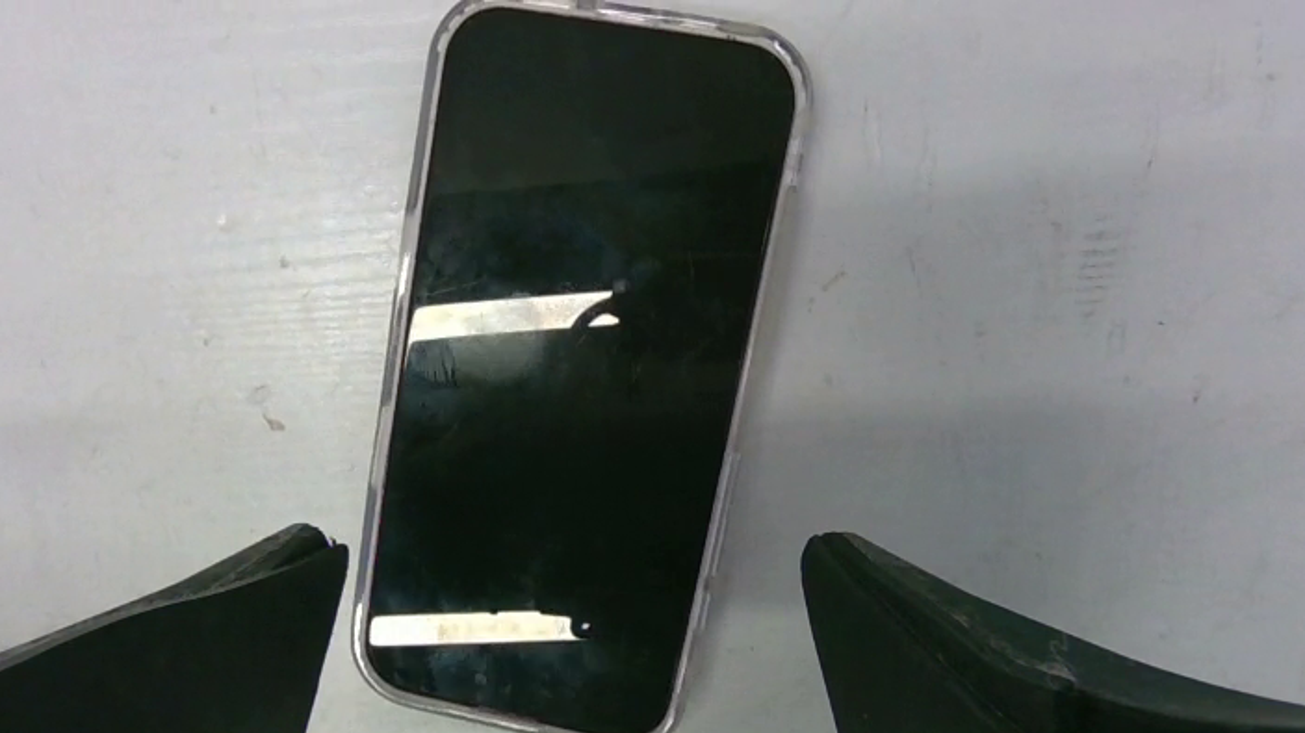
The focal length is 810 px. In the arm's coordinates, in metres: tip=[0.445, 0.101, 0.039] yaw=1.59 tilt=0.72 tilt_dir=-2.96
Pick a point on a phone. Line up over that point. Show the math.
Phone: pixel (615, 115)
Spot straight below the gripper: (583, 514)
Gap right in the image ≈ 0.006 m
Gap up in the image ≈ 0.080 m
Image right, in the arm's axes = (cos(yaw), sin(yaw)) = (cos(1.59), sin(1.59)) = (-0.019, 1.000)
Image up, in the arm's axes = (-sin(yaw), cos(yaw)) = (-1.000, -0.019)
Move = gap right × image right + gap up × image up = 0.006 × (-0.019, 1.000) + 0.080 × (-1.000, -0.019) = (-0.080, 0.004) m
Goal = tip + move = (0.445, 0.101) + (-0.080, 0.004) = (0.365, 0.105) m
Distance to move = √((-0.080)² + 0.004²) = 0.080 m
Lined up to begin with (within 0.02 m)? 0.080 ≥ 0.02, so no
